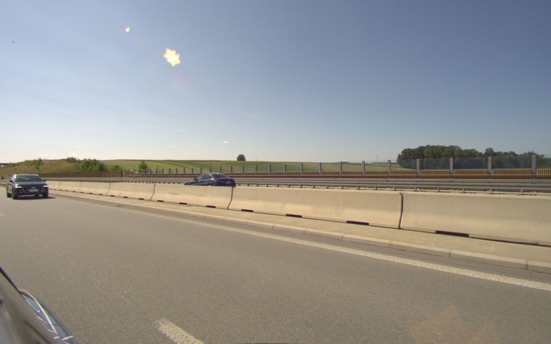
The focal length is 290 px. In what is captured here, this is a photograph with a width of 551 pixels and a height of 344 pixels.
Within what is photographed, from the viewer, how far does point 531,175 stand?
52.5ft

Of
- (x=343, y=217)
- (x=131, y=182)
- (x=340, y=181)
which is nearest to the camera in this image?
(x=343, y=217)

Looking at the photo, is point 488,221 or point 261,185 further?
point 261,185

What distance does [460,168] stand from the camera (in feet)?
60.2

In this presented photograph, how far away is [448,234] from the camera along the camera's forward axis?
5851 millimetres

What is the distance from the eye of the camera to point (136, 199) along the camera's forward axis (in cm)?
1553

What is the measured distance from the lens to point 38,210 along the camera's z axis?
13.6 m

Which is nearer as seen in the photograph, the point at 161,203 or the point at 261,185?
the point at 161,203

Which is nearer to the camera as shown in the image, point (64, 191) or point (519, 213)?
point (519, 213)

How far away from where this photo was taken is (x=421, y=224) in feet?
20.6

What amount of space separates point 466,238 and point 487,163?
49.5 feet

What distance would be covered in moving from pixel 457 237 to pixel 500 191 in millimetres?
13427

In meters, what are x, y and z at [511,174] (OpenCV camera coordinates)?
(13.90, 0.21, 16.54)

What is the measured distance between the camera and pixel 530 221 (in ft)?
17.0

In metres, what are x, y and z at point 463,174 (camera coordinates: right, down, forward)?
(12.15, 0.22, 18.11)

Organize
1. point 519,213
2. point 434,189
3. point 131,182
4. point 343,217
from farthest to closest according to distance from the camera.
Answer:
1. point 131,182
2. point 434,189
3. point 343,217
4. point 519,213

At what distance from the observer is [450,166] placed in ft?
61.1

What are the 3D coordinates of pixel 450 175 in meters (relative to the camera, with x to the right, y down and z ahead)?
(11.68, 0.29, 18.60)

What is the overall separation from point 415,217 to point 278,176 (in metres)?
22.0

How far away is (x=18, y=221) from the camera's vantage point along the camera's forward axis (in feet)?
33.4

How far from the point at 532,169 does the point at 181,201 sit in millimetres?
18986

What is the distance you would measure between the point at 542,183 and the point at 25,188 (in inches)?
1344

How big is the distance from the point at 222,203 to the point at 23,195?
19812 mm
